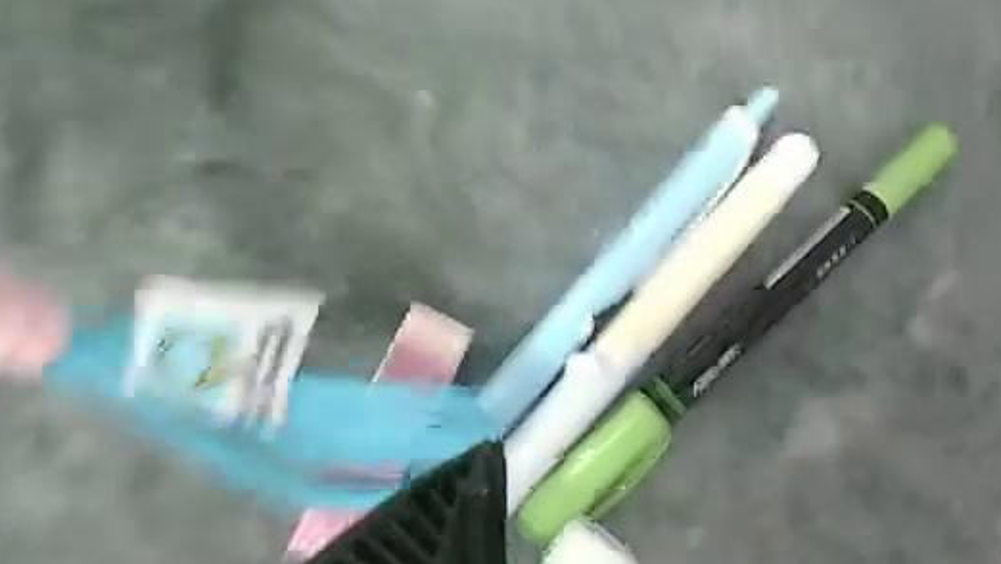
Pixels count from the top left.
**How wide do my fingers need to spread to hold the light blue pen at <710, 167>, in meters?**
0.012m

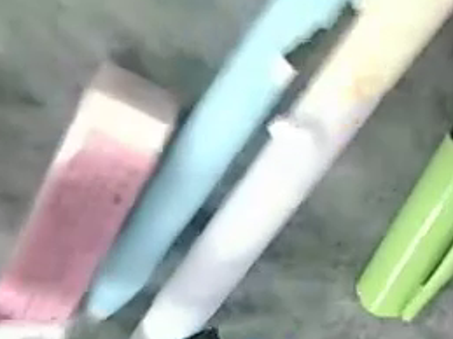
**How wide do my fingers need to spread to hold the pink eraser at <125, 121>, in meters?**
0.016m

